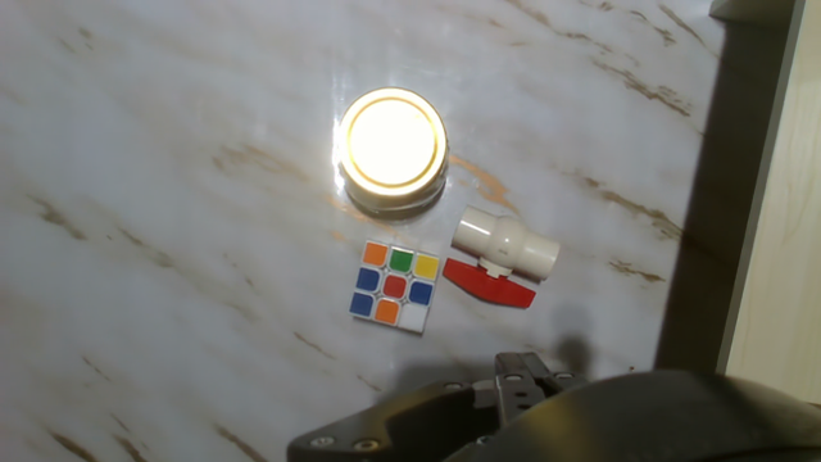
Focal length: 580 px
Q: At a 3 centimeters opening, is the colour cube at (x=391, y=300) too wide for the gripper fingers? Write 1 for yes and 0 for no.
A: 1
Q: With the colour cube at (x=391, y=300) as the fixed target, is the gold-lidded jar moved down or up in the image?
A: Down.
